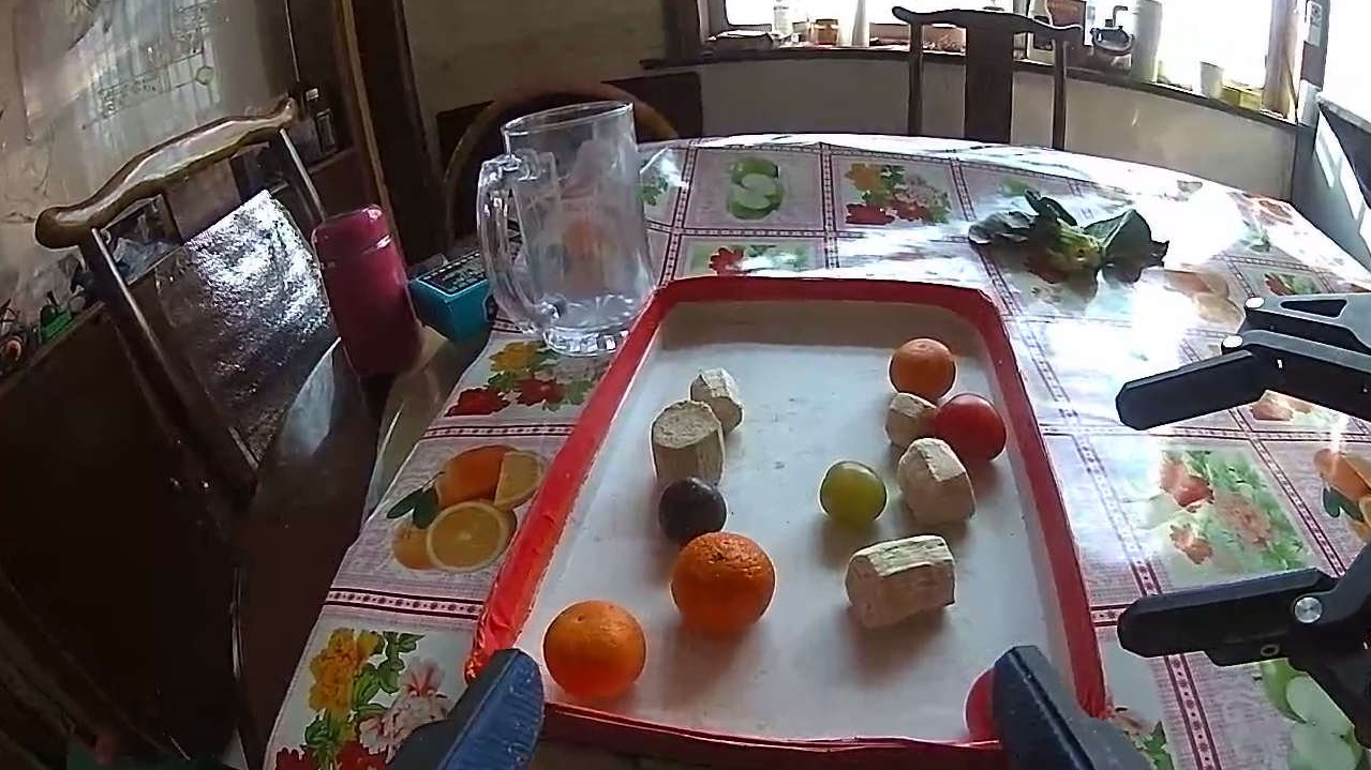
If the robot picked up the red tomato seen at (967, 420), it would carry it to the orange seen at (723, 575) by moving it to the left in the frame.
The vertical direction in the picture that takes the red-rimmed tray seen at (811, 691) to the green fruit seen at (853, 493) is up.
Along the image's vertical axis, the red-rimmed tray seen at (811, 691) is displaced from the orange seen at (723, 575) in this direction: down.
